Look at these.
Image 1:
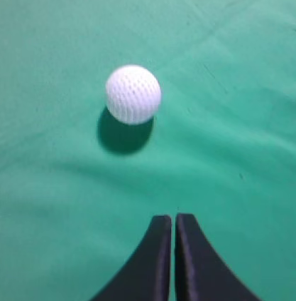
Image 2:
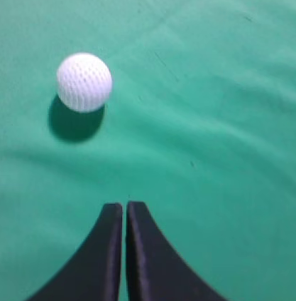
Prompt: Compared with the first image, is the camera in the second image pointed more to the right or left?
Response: right

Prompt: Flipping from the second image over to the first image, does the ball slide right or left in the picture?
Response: right

